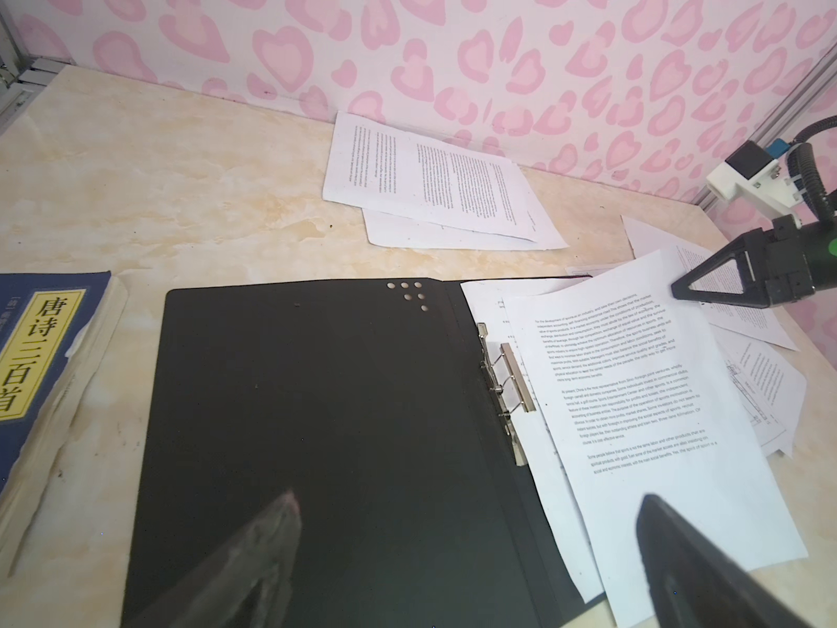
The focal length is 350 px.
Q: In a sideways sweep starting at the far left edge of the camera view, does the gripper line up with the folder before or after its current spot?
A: before
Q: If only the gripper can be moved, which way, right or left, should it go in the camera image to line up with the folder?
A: left
